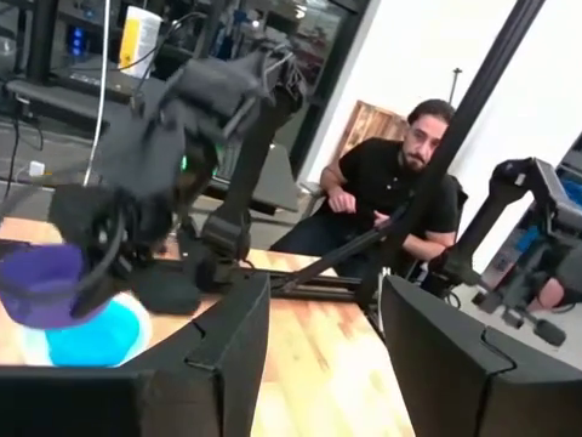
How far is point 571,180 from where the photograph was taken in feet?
11.15

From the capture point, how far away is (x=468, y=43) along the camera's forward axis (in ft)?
10.96

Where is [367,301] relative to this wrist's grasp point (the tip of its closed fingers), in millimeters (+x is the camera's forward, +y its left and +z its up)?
(801, -169, -172)

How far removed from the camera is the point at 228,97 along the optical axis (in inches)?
13.92

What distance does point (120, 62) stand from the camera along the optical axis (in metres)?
1.35

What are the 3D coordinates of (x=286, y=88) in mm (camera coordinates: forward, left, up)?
(546, 6, 181)

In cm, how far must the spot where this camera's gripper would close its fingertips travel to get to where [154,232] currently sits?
26.5

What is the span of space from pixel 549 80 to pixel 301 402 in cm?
319.5

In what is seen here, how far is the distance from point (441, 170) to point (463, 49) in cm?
315.9

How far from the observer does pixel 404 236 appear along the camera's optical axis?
0.84m

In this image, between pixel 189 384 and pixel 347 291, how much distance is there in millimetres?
909

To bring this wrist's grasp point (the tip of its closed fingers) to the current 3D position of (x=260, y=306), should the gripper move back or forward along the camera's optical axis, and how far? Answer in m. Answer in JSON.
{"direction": "back", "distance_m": 0.025}

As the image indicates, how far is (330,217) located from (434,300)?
1.50m

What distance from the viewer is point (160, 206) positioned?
324mm

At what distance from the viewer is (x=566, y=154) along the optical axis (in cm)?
335.1

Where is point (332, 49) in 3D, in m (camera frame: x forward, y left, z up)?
(3.577, -0.380, 1.539)

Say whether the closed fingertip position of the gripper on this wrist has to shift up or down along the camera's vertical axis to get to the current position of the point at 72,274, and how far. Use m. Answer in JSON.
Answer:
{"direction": "down", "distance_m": 0.029}

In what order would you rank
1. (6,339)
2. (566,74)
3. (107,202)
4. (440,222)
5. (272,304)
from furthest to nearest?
1. (566,74)
2. (440,222)
3. (272,304)
4. (6,339)
5. (107,202)

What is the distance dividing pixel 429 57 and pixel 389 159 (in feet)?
7.85

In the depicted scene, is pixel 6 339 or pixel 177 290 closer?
pixel 177 290

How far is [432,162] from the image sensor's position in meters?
0.78

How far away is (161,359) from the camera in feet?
0.20

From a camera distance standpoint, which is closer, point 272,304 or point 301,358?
point 301,358

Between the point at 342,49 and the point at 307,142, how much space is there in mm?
887

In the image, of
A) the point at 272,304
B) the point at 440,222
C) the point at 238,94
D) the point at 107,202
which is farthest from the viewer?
the point at 440,222

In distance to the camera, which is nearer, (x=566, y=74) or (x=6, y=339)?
(x=6, y=339)

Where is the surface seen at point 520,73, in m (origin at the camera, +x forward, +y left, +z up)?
(2.836, -1.663, 1.049)
